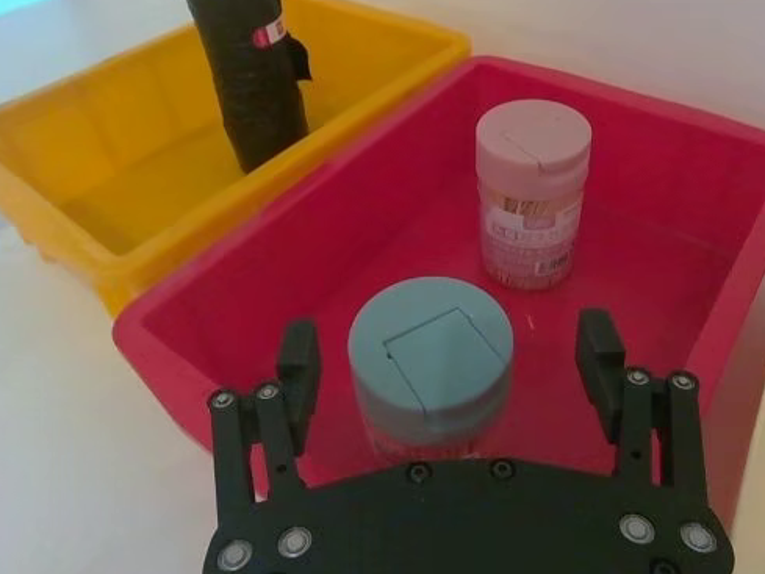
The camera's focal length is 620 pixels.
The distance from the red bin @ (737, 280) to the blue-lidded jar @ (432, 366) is 11.3 cm.
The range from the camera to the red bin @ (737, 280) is 21.0 cm.
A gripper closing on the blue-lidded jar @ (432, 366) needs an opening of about 4.6 cm.
